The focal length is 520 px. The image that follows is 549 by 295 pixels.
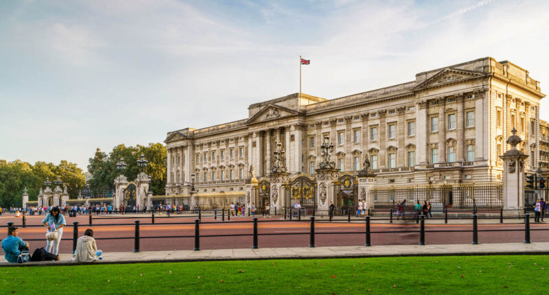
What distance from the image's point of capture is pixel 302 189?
3947 centimetres

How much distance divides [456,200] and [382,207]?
484 inches

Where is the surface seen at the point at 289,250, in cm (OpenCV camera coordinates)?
(40, 281, 1413)

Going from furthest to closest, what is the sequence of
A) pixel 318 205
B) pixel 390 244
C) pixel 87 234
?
pixel 318 205, pixel 390 244, pixel 87 234

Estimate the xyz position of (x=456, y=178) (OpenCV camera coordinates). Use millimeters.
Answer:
(19939, 3430, 56625)

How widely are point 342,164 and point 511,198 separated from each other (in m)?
44.6

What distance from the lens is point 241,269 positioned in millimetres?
10656

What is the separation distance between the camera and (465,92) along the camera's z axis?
187 ft

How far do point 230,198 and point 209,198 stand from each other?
3.32 metres

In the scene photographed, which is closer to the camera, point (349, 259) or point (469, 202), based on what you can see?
point (349, 259)

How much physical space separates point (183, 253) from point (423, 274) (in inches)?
256

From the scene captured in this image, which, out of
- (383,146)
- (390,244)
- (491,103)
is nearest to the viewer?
(390,244)

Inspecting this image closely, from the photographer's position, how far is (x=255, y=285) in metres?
8.84

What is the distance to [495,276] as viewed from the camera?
9.48 m

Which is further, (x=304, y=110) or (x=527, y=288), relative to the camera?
(x=304, y=110)

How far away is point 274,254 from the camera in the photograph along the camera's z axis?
13117mm

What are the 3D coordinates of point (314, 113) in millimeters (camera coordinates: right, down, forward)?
(6021, -5095, 77312)

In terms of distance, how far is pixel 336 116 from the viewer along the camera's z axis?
74500 mm

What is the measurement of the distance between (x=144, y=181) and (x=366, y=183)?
107 feet

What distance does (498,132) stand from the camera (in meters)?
56.6

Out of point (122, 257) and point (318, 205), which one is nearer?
point (122, 257)

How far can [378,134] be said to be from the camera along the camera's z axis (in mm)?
68688

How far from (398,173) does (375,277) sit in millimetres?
57273
